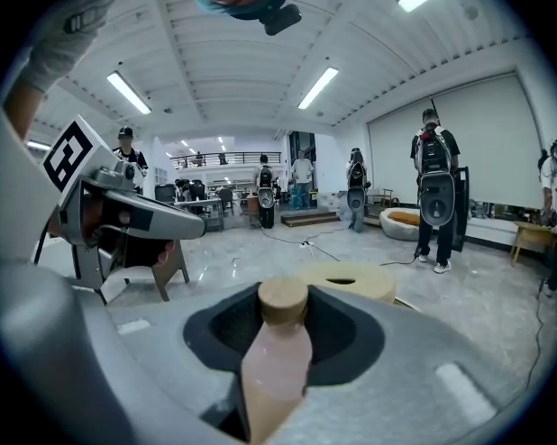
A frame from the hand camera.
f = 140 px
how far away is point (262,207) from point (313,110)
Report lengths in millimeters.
It's about 2962 mm.

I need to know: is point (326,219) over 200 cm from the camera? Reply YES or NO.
YES

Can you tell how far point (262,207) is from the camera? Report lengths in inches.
124.1 in.

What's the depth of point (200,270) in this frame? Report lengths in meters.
It's 1.411 m away.

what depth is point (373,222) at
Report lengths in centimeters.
It's 269.6 cm away.

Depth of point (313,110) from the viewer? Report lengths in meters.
The camera is 2.918 m from point (313,110).

